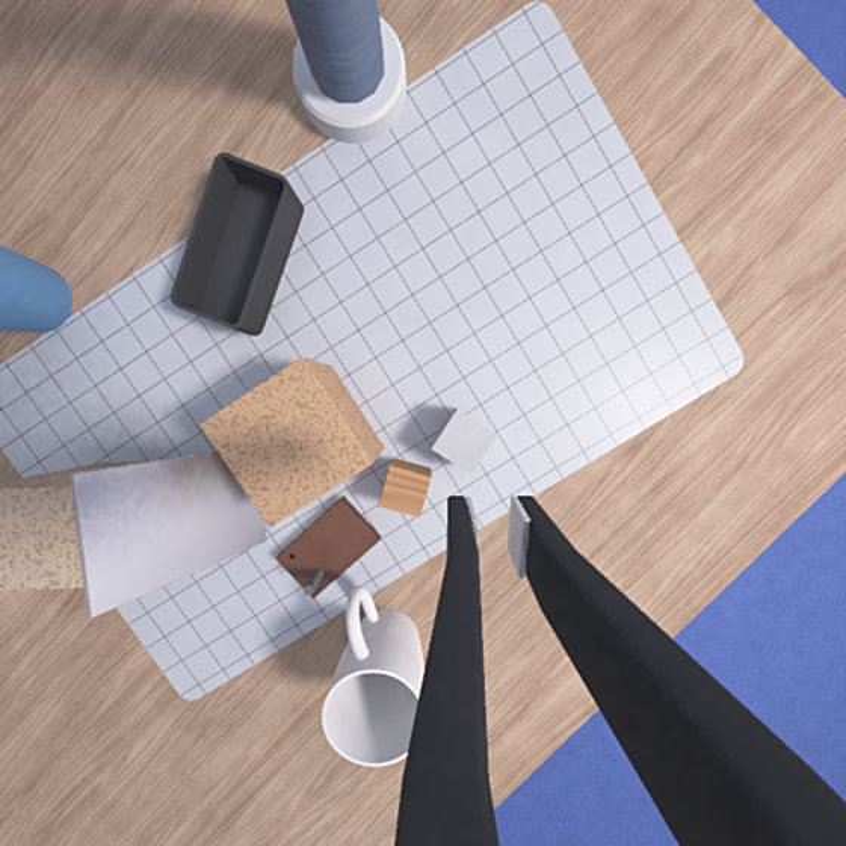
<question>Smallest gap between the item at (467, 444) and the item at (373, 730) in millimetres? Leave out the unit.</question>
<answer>130</answer>
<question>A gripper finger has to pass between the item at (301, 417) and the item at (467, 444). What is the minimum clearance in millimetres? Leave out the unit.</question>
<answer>42</answer>
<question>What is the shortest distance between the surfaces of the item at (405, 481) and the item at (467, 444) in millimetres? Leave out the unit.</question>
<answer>19</answer>
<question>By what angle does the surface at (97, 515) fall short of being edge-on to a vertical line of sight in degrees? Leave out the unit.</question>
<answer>29</answer>
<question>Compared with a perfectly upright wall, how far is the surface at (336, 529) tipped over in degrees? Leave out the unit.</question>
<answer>90</answer>
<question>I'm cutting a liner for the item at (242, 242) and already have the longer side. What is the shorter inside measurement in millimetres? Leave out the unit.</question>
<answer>54</answer>
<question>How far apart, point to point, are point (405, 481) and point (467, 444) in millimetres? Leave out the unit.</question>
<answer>58</answer>
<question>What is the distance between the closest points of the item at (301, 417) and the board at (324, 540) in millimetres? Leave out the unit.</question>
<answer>17</answer>
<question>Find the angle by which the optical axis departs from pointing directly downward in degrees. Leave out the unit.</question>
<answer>4</answer>
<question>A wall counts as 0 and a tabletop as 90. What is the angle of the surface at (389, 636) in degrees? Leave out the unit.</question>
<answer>4</answer>
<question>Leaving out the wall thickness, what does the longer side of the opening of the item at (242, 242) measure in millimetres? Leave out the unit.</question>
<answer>117</answer>
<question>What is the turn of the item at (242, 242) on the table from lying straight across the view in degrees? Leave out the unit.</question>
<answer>69</answer>
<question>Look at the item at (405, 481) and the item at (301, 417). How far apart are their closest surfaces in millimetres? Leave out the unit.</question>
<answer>12</answer>
